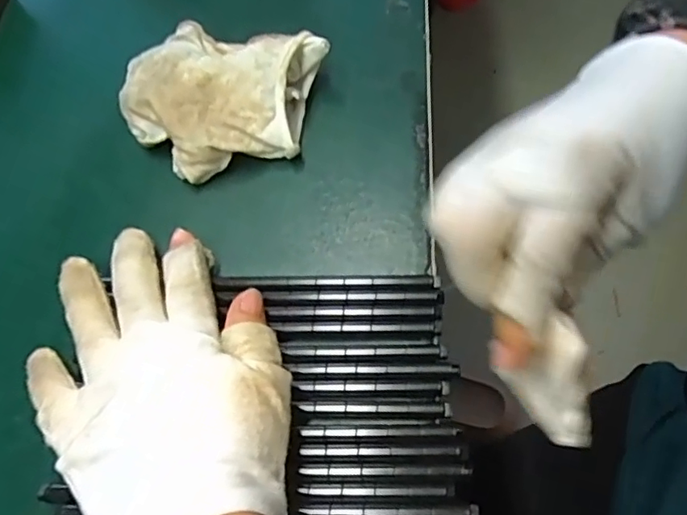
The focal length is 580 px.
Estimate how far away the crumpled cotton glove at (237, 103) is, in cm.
32.3
